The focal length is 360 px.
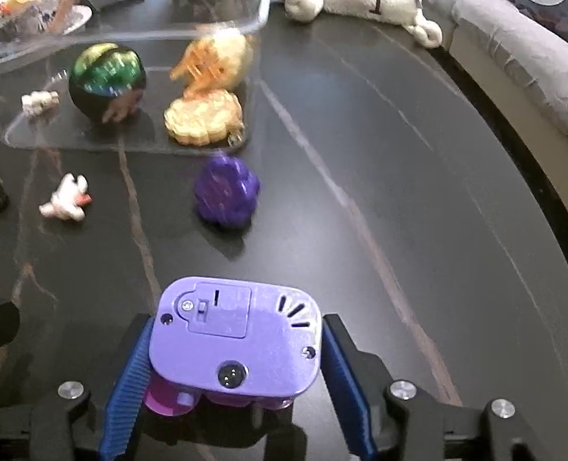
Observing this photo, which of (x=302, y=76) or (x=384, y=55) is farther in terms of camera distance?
(x=384, y=55)

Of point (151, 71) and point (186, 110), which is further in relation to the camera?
point (151, 71)

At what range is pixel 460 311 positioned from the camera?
187 millimetres

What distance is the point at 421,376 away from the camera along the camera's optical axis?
16.1 centimetres

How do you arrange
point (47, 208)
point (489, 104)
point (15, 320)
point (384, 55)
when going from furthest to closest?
1. point (489, 104)
2. point (384, 55)
3. point (47, 208)
4. point (15, 320)

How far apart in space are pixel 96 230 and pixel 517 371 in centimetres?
26.6

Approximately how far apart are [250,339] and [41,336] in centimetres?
12.1

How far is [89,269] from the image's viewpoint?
17.4 centimetres

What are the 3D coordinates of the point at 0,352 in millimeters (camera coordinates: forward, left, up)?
(134, 146, -66)

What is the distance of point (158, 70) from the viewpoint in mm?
313

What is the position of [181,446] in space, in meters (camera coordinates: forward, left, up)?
(0.128, 0.041, -0.094)

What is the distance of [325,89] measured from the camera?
12.46 inches

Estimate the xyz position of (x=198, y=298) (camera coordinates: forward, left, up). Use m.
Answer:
(0.113, 0.028, -0.023)

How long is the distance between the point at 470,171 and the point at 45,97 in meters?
0.38

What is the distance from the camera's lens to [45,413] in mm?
57

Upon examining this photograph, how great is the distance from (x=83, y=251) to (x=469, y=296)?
0.757 feet

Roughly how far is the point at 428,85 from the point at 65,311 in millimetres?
406

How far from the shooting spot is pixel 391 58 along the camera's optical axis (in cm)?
39.3

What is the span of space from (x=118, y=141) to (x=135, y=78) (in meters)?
0.05

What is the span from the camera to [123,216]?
0.656 ft

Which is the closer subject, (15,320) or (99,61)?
(15,320)

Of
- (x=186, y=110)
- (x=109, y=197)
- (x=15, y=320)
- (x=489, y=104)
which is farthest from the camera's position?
(x=489, y=104)

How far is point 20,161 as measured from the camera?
0.722 ft
